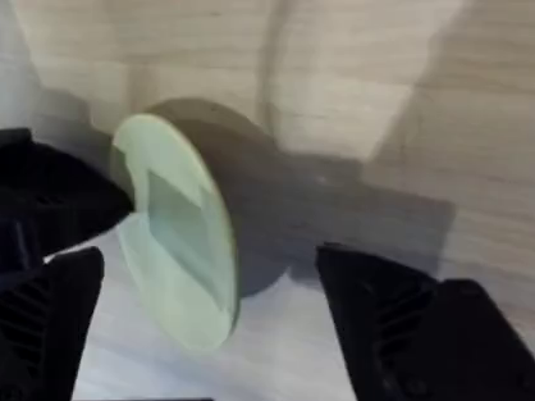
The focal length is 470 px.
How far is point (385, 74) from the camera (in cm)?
17.5
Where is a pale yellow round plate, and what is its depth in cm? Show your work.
Location: (177, 236)
Endpoints: (140, 115), (210, 349)
Span in the image = sqrt((210 - 140)^2 + (349 - 115)^2) = 244 px
Real span ≈ 11.2 cm
Distance = focal length * real span / span in the image = 470 * 11.2 / 244 = 21.6 cm
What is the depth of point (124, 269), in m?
0.294
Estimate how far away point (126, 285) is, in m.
0.300
